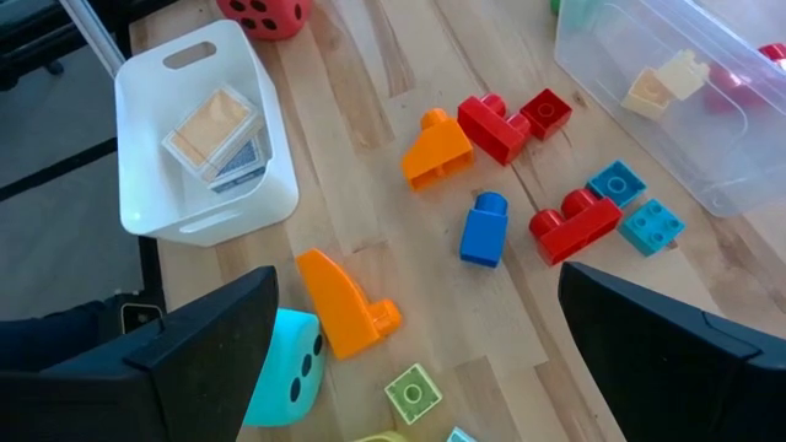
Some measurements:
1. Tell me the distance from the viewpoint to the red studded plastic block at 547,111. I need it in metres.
0.357 m
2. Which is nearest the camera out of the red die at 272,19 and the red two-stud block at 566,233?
the red two-stud block
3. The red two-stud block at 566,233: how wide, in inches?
1.6 in
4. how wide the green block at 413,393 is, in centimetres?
3.3 cm
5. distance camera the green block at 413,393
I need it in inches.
12.2 in
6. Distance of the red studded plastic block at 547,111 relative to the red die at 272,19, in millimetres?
306 mm
